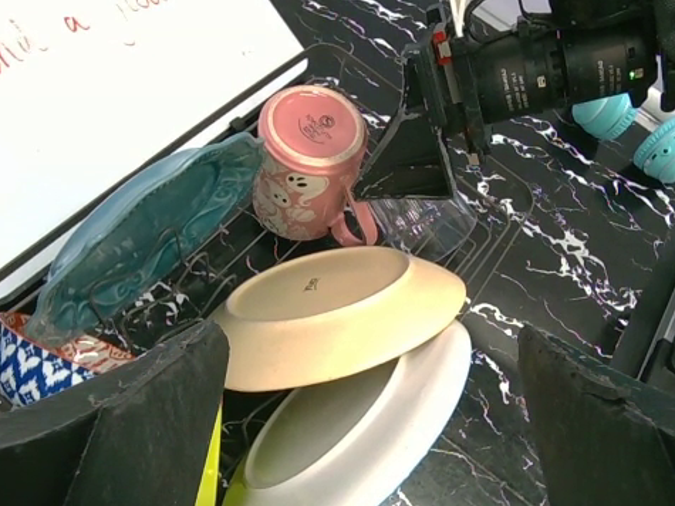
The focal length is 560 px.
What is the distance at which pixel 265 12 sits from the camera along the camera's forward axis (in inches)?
24.03

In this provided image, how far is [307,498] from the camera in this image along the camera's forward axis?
0.936 ft

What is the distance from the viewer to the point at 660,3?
299 millimetres

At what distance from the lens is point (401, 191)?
0.392 metres

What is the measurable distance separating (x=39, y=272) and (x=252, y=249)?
0.175m

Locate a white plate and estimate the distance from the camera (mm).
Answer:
(351, 447), 290 mm

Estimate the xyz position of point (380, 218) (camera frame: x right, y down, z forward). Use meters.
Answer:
(0.038, -0.030, 0.482)

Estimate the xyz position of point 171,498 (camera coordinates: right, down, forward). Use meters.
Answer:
(-0.033, 0.048, 0.110)

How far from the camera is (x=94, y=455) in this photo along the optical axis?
0.081m

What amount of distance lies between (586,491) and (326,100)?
39.4 cm

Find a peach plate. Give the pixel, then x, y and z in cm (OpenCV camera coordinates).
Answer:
[337,311], at (0.0, 3.6, 33.7)

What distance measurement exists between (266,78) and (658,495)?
22.91 inches

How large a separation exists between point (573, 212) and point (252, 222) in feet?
1.185

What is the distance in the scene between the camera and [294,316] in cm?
35.1

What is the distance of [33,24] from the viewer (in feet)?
1.563

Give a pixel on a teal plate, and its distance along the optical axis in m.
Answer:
(152, 226), 0.412 m

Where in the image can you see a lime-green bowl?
[203,489]

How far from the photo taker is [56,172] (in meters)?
0.467

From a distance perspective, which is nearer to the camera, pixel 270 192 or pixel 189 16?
pixel 270 192

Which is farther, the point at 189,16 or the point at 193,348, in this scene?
the point at 189,16

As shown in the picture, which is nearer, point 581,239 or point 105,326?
point 105,326
